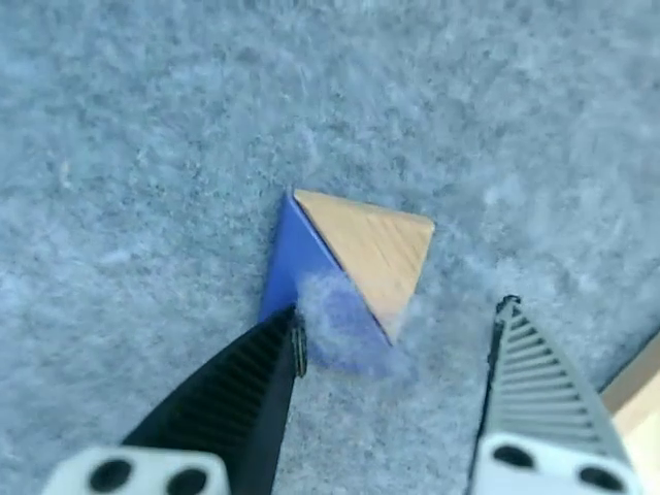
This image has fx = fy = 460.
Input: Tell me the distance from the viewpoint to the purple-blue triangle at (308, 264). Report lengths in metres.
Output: 0.116 m
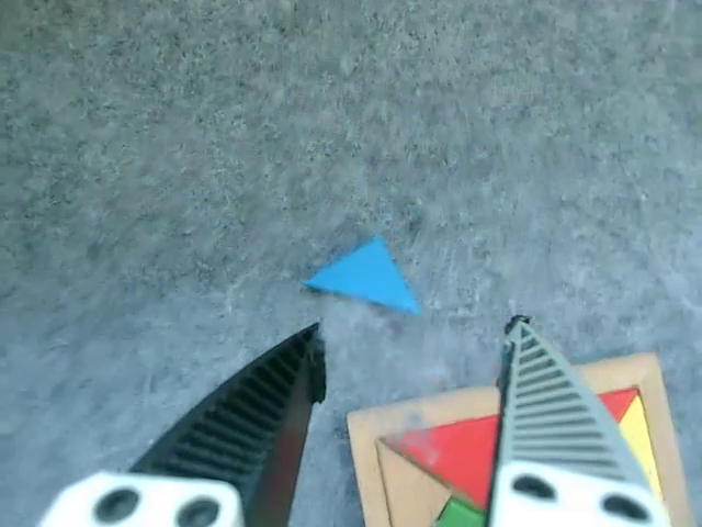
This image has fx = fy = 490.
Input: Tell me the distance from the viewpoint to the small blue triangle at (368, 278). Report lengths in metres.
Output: 0.189 m
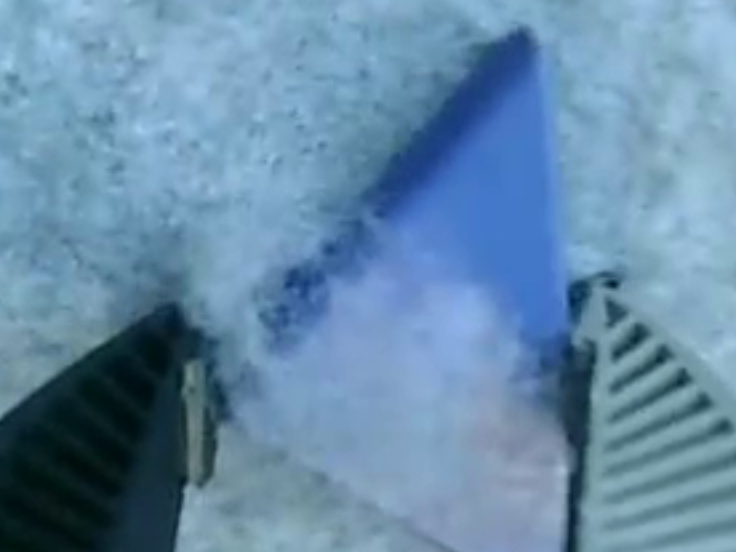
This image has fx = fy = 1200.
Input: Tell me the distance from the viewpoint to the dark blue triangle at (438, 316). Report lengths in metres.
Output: 0.117 m
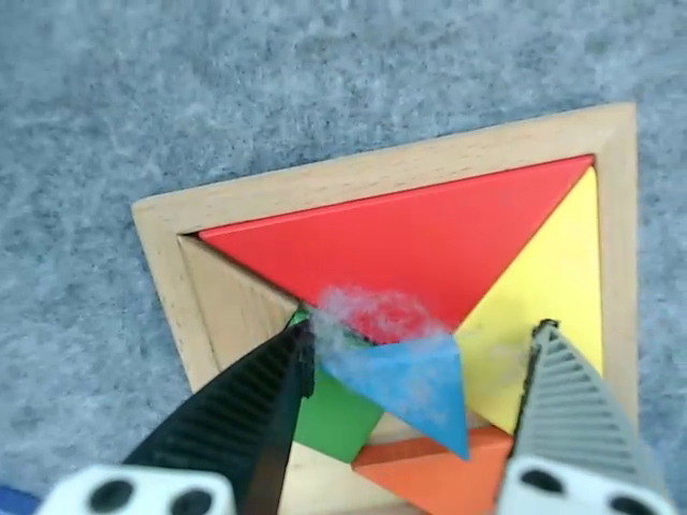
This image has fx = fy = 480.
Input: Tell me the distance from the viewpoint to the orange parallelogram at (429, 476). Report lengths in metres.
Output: 0.140 m
